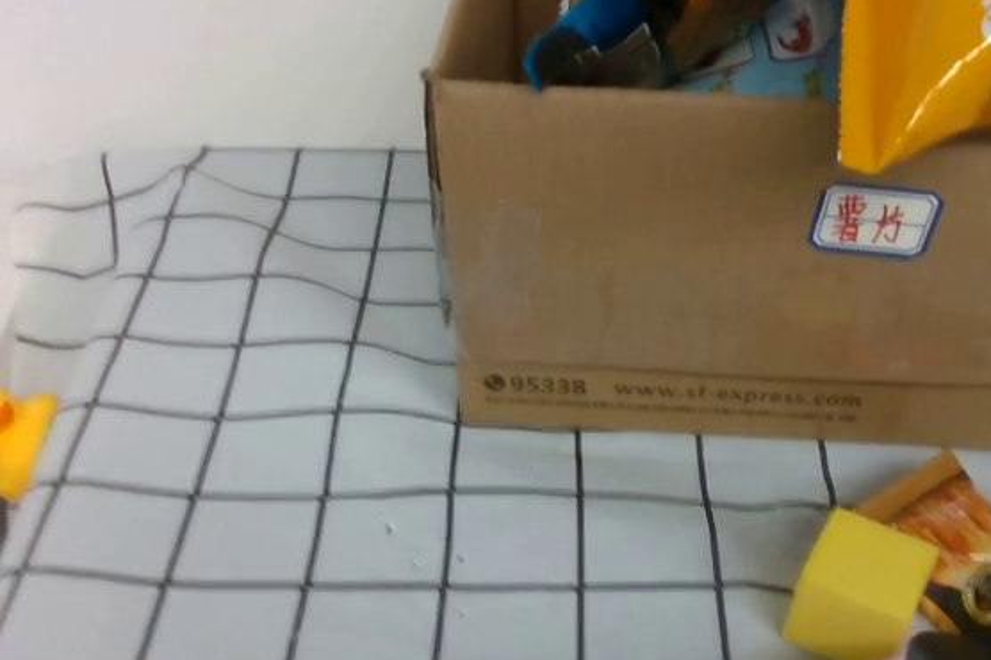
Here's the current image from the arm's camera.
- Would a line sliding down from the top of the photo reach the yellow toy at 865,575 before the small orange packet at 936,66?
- No.
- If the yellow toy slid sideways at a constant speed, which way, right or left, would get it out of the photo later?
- Left.
